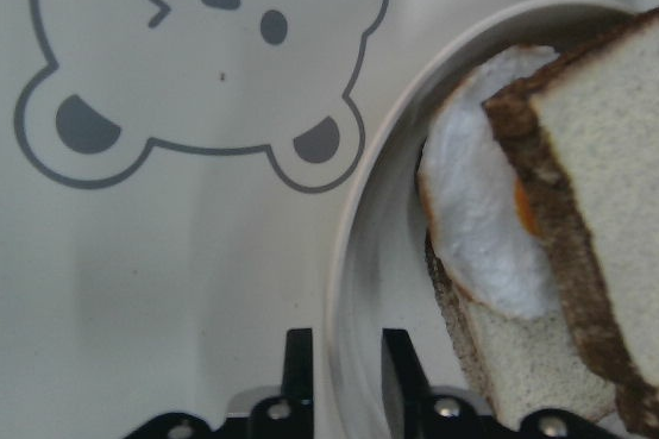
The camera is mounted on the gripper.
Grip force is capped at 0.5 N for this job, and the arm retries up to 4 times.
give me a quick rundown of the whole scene A pale round dish on the right holds bread slices with a fried egg between them. To the left is a light surface with a grey cartoon animal face drawn on it. Black gripper fingers reach in from the bottom edge.
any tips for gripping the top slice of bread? Pinch gently by the crust, don't squash it
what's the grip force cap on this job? 0.5 N
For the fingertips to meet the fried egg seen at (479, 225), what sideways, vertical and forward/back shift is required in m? right by 0.047 m / up by 0.035 m / forward by 0.028 m
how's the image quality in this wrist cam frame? It's a bit soft and grainy, with dull, muted lighting.
